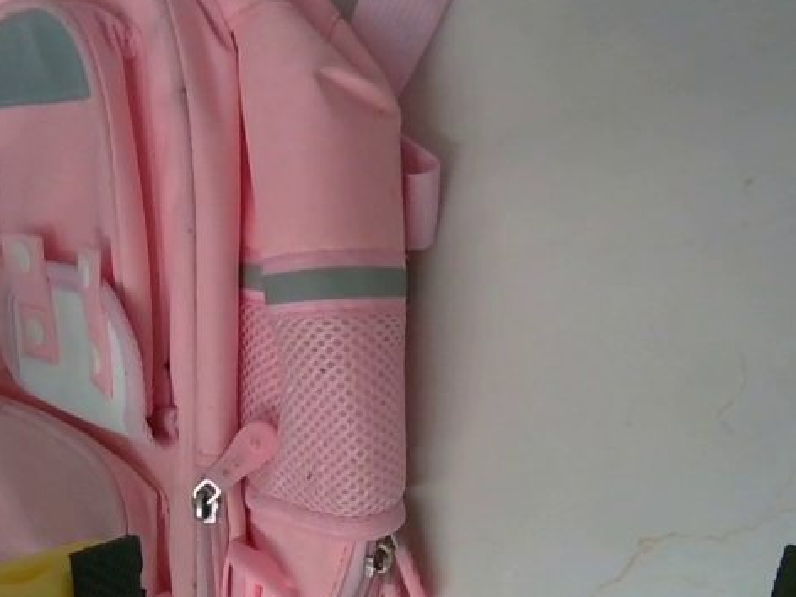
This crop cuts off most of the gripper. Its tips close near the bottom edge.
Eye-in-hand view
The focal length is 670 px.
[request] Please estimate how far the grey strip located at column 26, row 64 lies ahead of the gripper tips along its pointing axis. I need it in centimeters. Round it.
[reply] 19 centimeters
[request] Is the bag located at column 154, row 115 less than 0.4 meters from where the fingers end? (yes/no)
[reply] yes
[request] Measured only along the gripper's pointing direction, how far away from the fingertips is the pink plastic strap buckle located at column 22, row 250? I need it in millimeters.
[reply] 181 millimeters
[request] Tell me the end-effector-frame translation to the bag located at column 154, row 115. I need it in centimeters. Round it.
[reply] 10 centimeters left, 4 centimeters up, 15 centimeters forward
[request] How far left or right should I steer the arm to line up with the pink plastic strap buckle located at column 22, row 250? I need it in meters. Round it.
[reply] 0.17 meters left
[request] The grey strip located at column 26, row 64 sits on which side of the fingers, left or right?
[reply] left
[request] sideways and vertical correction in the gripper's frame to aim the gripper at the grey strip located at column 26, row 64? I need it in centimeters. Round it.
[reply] 16 centimeters left, 5 centimeters up
